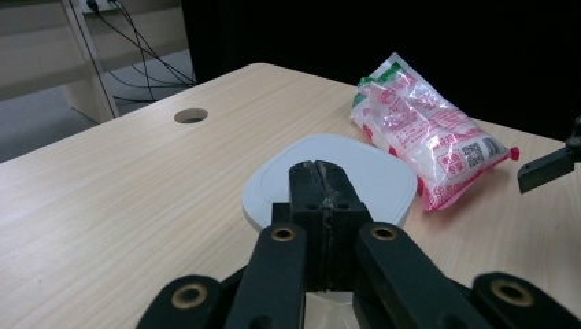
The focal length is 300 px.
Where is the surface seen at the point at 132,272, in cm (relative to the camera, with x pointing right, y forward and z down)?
(-12.7, 23.6, 8.6)

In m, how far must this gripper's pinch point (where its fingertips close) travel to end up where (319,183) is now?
0.016

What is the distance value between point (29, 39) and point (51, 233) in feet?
4.508

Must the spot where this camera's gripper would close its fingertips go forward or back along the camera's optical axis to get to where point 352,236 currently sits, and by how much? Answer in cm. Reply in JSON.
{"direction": "back", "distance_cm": 3.2}

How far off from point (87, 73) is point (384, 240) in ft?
5.633

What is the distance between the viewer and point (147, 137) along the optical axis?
396 millimetres

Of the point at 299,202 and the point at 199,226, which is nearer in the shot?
the point at 299,202

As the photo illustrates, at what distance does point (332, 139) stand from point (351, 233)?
10.4 cm

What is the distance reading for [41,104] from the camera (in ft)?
6.172

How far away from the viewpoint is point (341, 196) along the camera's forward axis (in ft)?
0.289

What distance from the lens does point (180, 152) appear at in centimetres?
36.9

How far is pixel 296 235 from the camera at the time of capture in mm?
71

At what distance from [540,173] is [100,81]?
1.705 metres

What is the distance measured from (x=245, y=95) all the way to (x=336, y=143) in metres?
0.364

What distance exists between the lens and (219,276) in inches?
9.24

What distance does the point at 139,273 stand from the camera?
0.236 meters

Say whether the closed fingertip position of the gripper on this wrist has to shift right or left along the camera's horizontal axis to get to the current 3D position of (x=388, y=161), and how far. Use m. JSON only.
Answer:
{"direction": "right", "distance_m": 0.043}

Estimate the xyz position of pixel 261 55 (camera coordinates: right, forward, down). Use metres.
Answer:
(-0.125, 1.251, -0.460)

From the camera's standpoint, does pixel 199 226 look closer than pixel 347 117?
Yes

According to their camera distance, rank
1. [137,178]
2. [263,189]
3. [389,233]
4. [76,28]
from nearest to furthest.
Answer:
1. [389,233]
2. [263,189]
3. [137,178]
4. [76,28]

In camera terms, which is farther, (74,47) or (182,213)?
(74,47)

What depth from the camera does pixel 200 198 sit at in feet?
1.003

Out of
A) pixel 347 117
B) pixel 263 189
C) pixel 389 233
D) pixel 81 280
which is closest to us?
pixel 389 233

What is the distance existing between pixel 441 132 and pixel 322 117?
18.4 centimetres

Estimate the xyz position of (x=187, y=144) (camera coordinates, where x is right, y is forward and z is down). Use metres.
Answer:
(-0.134, 0.384, -0.026)

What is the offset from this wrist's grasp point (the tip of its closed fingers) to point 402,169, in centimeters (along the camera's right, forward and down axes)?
(4.7, 3.8, -0.5)

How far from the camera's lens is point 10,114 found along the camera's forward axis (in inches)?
69.37
